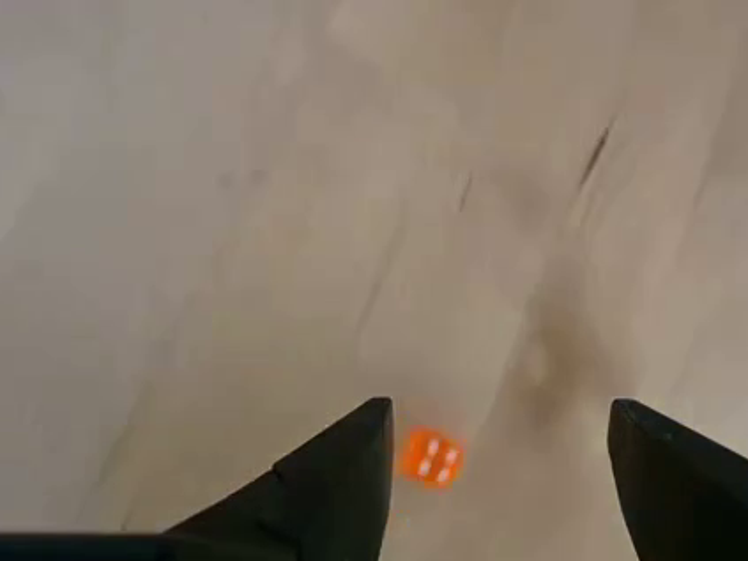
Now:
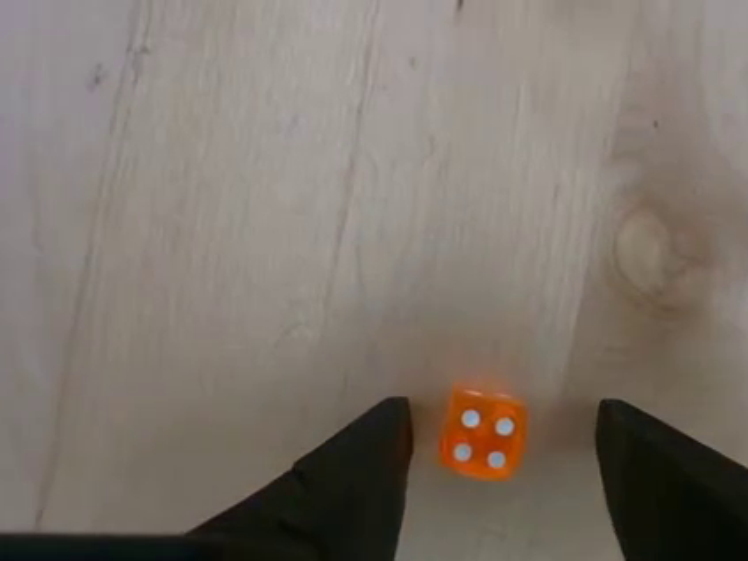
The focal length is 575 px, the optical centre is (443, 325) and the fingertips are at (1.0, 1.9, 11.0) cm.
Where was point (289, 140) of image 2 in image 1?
[344, 261]
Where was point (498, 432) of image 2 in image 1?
[447, 458]
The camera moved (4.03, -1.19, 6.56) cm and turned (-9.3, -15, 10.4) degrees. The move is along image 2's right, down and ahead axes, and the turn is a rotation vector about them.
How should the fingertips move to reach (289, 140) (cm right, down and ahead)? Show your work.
Match in image 1: (344, 261)
Lens distortion: small
With the camera's turn undone = (344, 261) rotated by (9.3, 15, -10.4) degrees = (476, 171)
Parallax in x = 476 − 289 = 187 px
Pixels from centre = 476 − 443 = 33 px
Depth = (focal length × move right − pixels from centre × move ahead) / parallax = (575 × 4.03 − 33 × 6.56) / 187 = (2317.25 − 216.48) / 187 = 2100.77 / 187 = 11.2 cm
Right of the camera = (x − centre x) × depth / focal length = (289 − 443) × 11.2 / 575 = -3.0 cm
Down from the camera = (y − centre y) × depth / focal length = (140 − 325) × 11.2 / 575 = -3.6 cm
From the fingertips = (right, down, depth) − fingertips = (-3.0, -3.6, 11.2) − (1.0, 1.9, 11.0) = (-4.0, -5.5, 0.2) cm
Between the fingers? no
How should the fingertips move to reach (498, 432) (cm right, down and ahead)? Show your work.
Match in image 1: (447, 458)
Lens distortion: small
With the camera's turn undone = (447, 458) rotated by (9.3, 15, -10.4) degrees = (615, 349)
Parallax in x = 615 − 498 = 117 px
Pixels from centre = 615 − 443 = 172 px
Depth = (focal length × move right − pixels from centre × move ahead) / parallax = (575 × 4.03 − 172 × 6.56) / 117 = (2317.25 − 1128.32) / 117 = 1188.93 / 117 = 10.2 cm
Right of the camera = (x − centre x) × depth / focal length = (498 − 443) × 10.2 / 575 = 1.0 cm
Down from the camera = (y − centre y) × depth / focal length = (432 − 325) × 10.2 / 575 = 1.9 cm
From the fingertips = (right, down, depth) − fingertips = (1.0, 1.9, 10.2) − (1.0, 1.9, 11.0) = (0.0, 0.0, -0.8) cm
Between the fingers? yes
